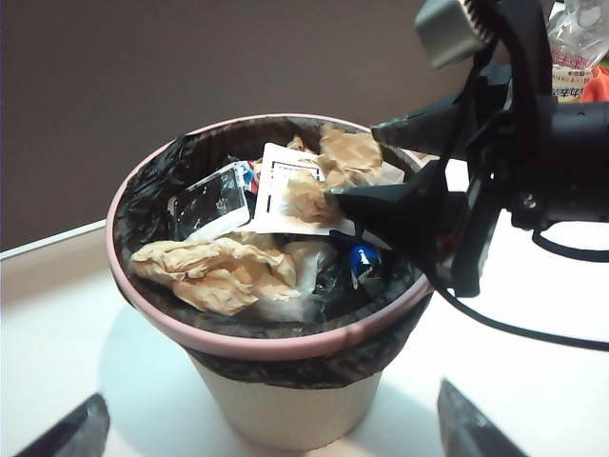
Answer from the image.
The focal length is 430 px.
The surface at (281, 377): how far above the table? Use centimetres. 24.4 centimeters
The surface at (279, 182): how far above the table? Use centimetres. 25.2 centimeters
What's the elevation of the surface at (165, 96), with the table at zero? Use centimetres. 19.7 centimeters
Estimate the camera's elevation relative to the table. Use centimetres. 47.4 centimeters
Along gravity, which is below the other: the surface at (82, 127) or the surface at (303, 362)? The surface at (82, 127)
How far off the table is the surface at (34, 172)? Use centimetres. 13.9 centimeters
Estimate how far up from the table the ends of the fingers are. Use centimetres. 38.1 centimeters
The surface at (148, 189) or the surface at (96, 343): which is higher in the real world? The surface at (148, 189)
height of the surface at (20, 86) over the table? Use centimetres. 25.1 centimeters
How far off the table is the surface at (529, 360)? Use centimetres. 0.0 centimeters
